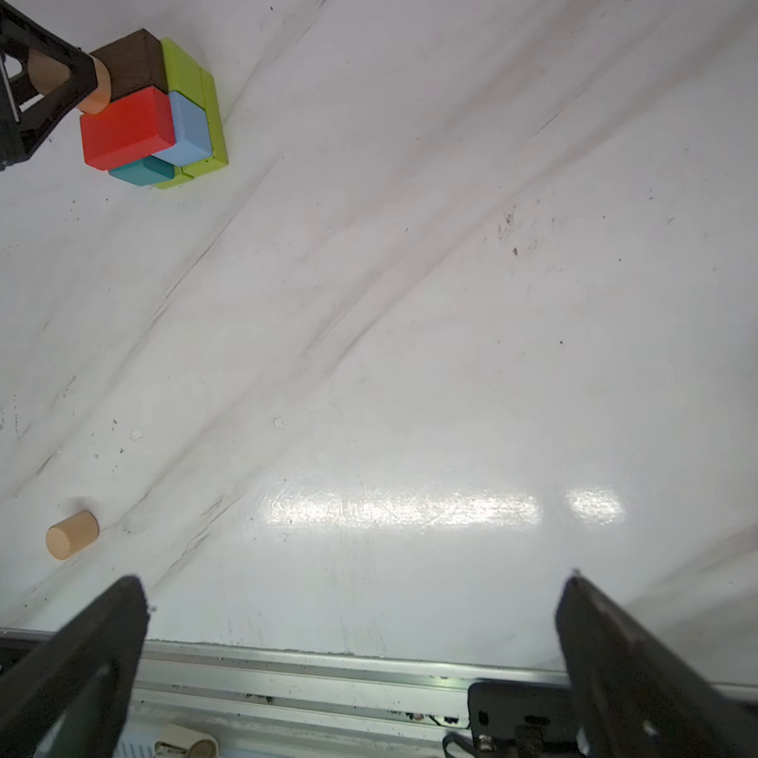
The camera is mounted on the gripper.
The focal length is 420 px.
Horizontally in the image, the light-blue cube at [193, 140] is, relative to the tan cylinder at [75, 532], to the right.
Toward the tan cylinder at [75, 532], the blue cube at [151, 169] must move in the image in this vertical direction: down.
Compared with the jaws, the dark-brown block at [134, 64] is further to the left in the image.
To come in line with the gripper, the blue cube at [151, 169] has to travel across the image to the right.
